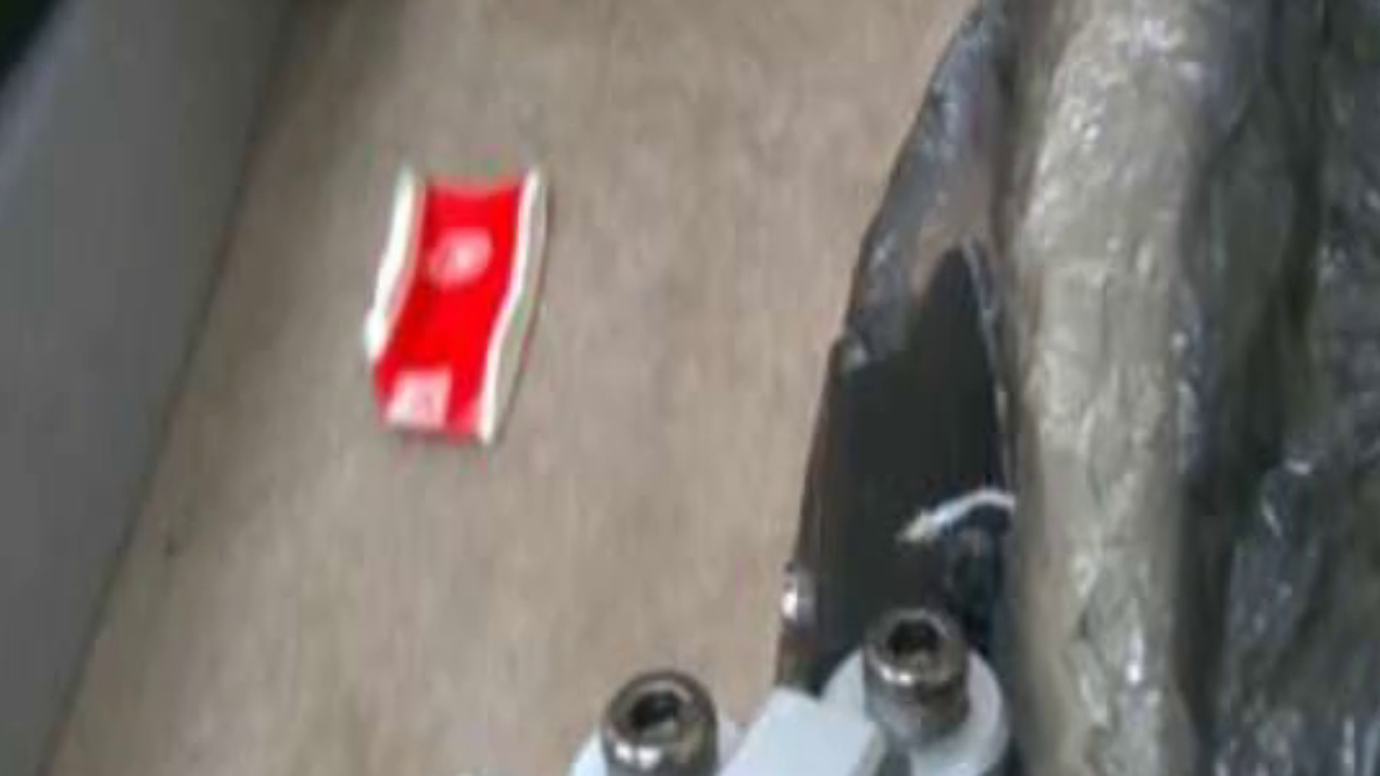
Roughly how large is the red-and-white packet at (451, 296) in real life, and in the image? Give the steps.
Physical size ≈ 14.8 cm
Edges: (426, 435), (472, 189)
Apparent size = √((472 - 426)² + (435 - 189)²) = 250 px
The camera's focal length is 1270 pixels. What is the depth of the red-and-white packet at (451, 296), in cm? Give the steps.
Depth = focal length × physical size / apparent size = 1270 × 14.8 / 250 = 75.2 cm
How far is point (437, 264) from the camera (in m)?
0.80
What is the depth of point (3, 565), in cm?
62.4
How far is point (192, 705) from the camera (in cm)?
66.2
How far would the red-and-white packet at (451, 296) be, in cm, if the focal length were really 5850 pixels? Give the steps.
Depth = focal length × physical size / apparent size = 5850 × 14.8 / 250 = 346.3 cm
